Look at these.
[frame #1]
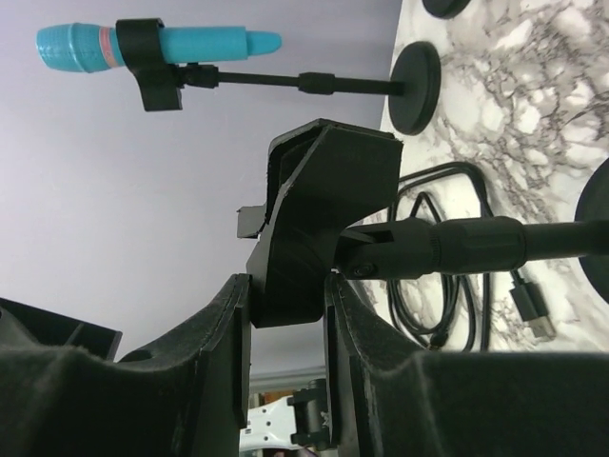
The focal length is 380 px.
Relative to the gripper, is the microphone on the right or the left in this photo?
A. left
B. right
A.
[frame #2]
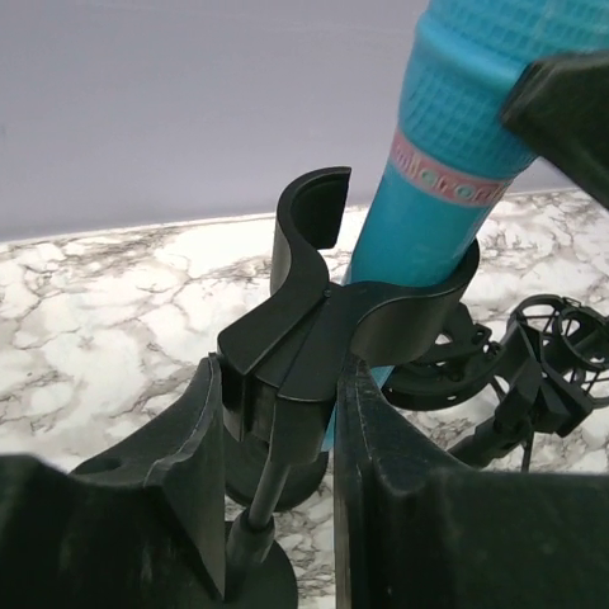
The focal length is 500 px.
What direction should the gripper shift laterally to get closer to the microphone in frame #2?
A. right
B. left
A.
